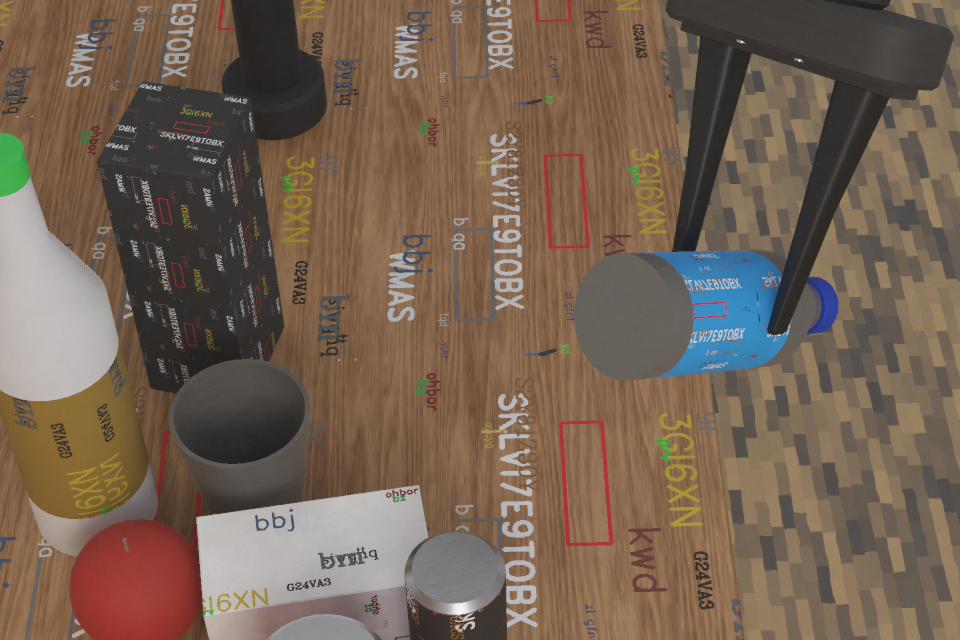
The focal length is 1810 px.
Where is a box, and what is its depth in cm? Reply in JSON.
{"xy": [192, 231], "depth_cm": 107.9}
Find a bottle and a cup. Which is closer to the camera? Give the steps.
Bottle: pixel (691, 313), depth ≈ 82.6 cm
Cup: pixel (243, 431), depth ≈ 113.6 cm
Comparison: 82.6 < 113.6
Closer to the camera: bottle
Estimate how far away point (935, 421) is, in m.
2.095
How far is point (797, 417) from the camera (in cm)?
210.3
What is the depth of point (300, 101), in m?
1.351
